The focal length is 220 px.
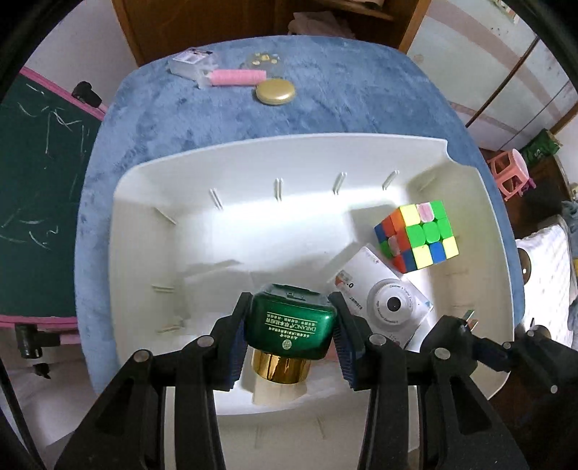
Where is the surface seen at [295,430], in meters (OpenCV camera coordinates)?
(0.005, 0.172, 0.149)

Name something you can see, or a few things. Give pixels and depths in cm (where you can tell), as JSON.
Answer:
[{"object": "gold lid", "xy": [274, 92], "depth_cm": 24.1}, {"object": "clear plastic box", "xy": [191, 65]}, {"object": "pink tube", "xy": [237, 77], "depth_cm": 24.5}, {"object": "blue cloth-covered table", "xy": [343, 90], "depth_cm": 26.9}, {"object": "blister pack", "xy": [266, 59], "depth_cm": 24.6}, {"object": "white bin", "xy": [145, 203], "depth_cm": 15.2}]

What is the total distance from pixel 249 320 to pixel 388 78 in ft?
1.418

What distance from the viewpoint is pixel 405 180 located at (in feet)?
0.708

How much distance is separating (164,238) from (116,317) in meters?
0.101

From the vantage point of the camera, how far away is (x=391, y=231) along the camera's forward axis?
0.180m

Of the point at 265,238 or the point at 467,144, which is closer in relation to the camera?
the point at 265,238

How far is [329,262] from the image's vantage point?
20.3 centimetres

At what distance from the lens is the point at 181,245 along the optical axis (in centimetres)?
19.8

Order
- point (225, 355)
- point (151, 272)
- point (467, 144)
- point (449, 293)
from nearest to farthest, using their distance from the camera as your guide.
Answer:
point (225, 355)
point (151, 272)
point (449, 293)
point (467, 144)

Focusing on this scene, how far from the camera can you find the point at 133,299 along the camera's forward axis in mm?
126

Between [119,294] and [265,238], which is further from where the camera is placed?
[265,238]

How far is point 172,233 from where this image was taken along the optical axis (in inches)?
7.84

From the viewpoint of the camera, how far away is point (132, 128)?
23.4 centimetres

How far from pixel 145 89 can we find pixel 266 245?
1.182 ft

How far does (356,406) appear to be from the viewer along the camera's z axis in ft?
0.546

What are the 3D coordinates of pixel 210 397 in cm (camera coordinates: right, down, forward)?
(-2.4, 4.6, 5.1)

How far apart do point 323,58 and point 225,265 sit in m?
0.381
